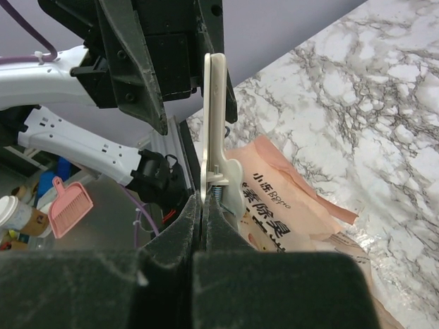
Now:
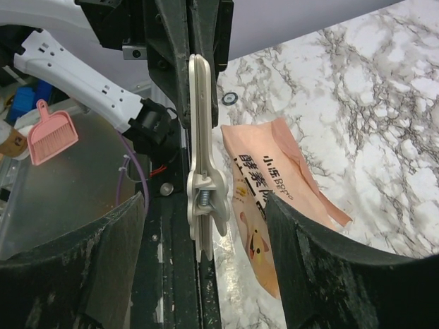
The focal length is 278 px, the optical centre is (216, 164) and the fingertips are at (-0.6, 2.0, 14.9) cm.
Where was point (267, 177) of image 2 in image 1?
[261, 193]
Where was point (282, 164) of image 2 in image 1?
[273, 177]
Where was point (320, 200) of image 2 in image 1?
[319, 203]
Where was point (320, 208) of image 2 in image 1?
[322, 211]
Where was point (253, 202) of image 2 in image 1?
[251, 219]
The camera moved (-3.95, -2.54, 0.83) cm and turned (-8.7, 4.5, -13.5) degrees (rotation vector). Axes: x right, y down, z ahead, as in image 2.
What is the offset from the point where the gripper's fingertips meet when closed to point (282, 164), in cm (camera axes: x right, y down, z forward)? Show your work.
In image 1: (273, 177)
Lens distortion: small
Corrected for the turn = (273, 177) rotated by (8.7, -4.5, 13.5) degrees = (251, 145)
Parallax in x = 251 - 282 = -31 px
Pixels from centre = 251 - 216 = 35 px
Depth = (focal length · move right - pixels from centre · move ahead) / parallax = (278 · (-3.95) - 35 · 0.83) / (-31) = (-1098.1 - 29.05) / (-31) = -1127.15 / (-31) = 36.4 cm
Right of the camera = (x - centre x) · depth / focal length = (282 - 216) · 36.4 / 278 = 8.6 cm
Down from the camera = (y - centre y) · depth / focal length = (164 - 164) · 36.4 / 278 = 0.0 cm
From the fingertips = (right, down, depth) - fingertips = (8.6, 0.0, 36.4) - (-0.6, 2.0, 14.9) = (9.2, -2.0, 21.5) cm
If I closed now, would that point be between the fingertips? no
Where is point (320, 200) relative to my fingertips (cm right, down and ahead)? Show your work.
In image 1: (319, 203)
Lens distortion: small
Corrected for the turn = (319, 203) rotated by (8.7, -4.5, 13.5) degrees = (287, 180)
Parallax in x = 287 - 320 = -33 px
Pixels from centre = 287 - 216 = 71 px
Depth = (focal length · move right - pixels from centre · move ahead) / parallax = (278 · (-3.95) - 71 · 0.83) / (-33) = (-1098.1 - 58.93) / (-33) = -1157.03 / (-33) = 35.1 cm
Right of the camera = (x - centre x) · depth / focal length = (320 - 216) · 35.1 / 278 = 13.1 cm
Down from the camera = (y - centre y) · depth / focal length = (200 - 164) · 35.1 / 278 = 4.5 cm
From the fingertips = (right, down, depth) - fingertips = (13.1, 4.5, 35.1) - (-0.6, 2.0, 14.9) = (13.7, 2.5, 20.2) cm
If I closed now, would that point be between the fingertips? no
